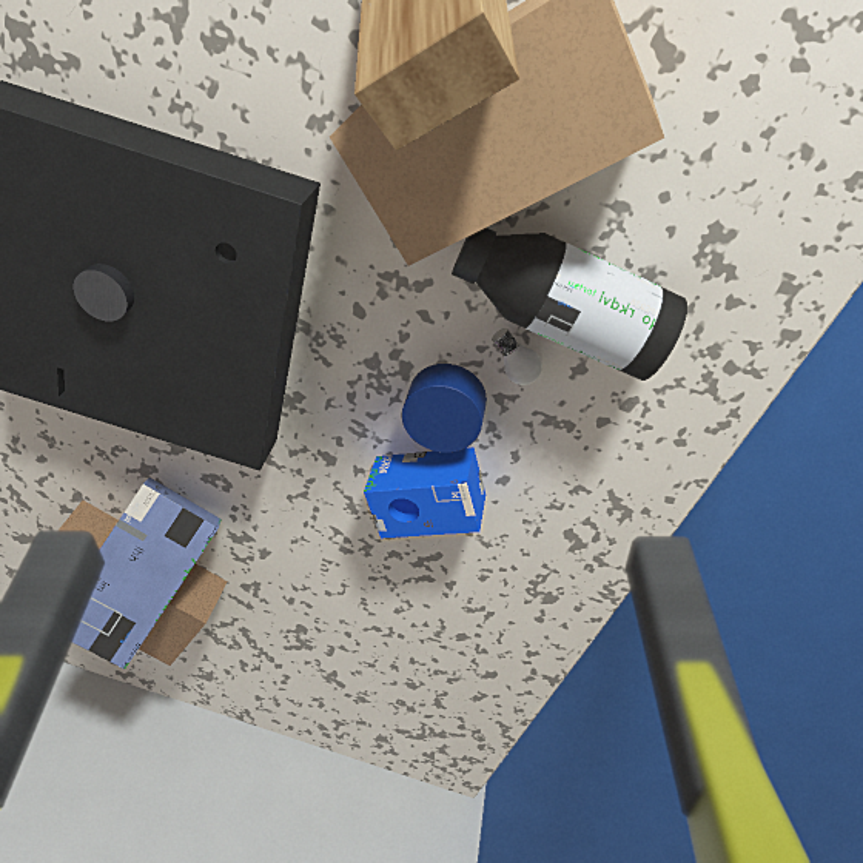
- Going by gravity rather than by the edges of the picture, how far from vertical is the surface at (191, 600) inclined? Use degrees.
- 0°
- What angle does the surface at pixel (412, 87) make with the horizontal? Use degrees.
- 20°
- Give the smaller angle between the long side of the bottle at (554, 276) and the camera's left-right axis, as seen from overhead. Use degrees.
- 22°
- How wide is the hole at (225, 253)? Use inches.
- 0.5 inches
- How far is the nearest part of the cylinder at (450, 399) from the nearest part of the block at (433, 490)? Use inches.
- 0.7 inches
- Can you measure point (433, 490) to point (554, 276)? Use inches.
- 6.7 inches
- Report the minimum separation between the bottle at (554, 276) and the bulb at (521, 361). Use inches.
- 0.7 inches
